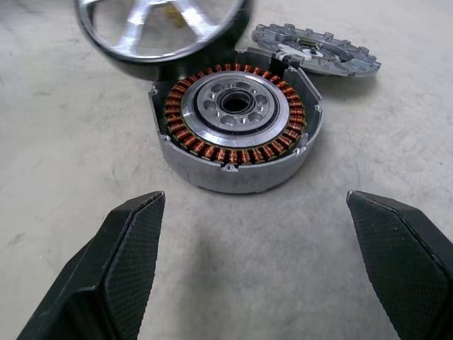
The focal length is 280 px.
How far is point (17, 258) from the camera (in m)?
0.119
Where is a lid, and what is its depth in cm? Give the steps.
Position in the image: (320, 53)
Endpoints: (252, 36), (380, 65)
Size in the image = sqrt((380 - 252)**2 + (65 - 36)**2) = 131 px
True size ~ 8.7 cm
Depth = focal length * true size / size in the image = 280 * 8.7 / 131 = 18.6 cm
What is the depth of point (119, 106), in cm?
17.2
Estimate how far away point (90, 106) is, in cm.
17.0
